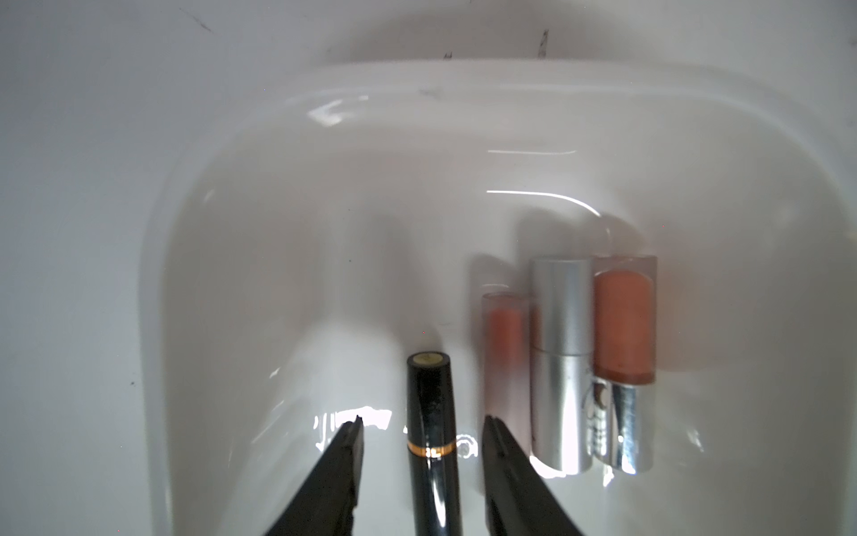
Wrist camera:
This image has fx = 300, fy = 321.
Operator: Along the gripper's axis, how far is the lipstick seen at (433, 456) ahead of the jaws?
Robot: 8 mm
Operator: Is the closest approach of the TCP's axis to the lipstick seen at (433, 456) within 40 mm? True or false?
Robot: true
